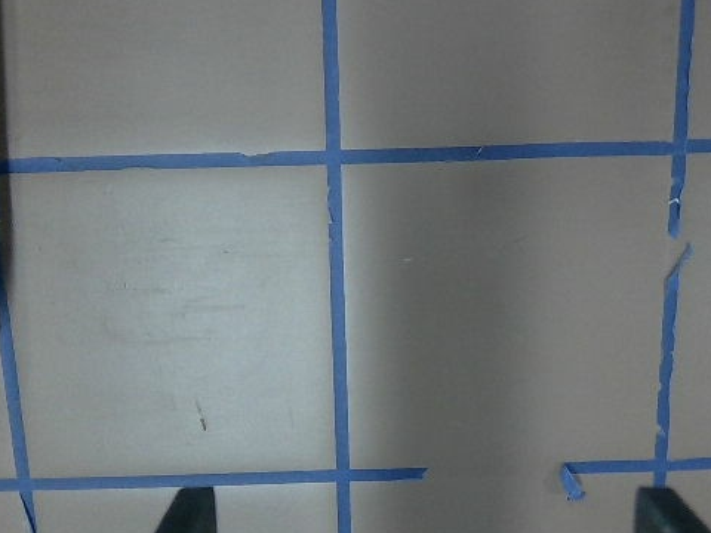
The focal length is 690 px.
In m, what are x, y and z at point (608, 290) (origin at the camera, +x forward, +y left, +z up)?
(0.491, -0.181, -0.018)

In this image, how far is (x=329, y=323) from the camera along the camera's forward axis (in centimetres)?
49.7

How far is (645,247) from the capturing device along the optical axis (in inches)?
19.09

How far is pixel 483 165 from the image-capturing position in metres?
0.474

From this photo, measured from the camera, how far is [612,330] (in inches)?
19.56

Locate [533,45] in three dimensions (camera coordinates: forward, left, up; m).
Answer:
(0.458, -0.120, 0.149)

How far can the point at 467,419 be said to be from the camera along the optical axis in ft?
1.675

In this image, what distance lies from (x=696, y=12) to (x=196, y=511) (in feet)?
1.526

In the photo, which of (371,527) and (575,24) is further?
(371,527)

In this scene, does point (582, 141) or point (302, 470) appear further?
point (302, 470)

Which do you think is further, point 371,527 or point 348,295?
point 371,527

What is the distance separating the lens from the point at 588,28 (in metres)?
0.456

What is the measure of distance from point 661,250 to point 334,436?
0.272 m

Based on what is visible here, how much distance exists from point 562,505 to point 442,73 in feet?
1.098

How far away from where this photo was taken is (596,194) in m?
0.478

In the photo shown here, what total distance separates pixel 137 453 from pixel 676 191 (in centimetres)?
43.4

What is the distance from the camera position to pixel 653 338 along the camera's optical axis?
1.634 feet

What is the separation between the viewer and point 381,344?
500mm

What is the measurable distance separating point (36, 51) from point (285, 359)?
10.62 inches

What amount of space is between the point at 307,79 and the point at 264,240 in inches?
4.53

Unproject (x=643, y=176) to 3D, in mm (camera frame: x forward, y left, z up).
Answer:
(475, -201, 63)
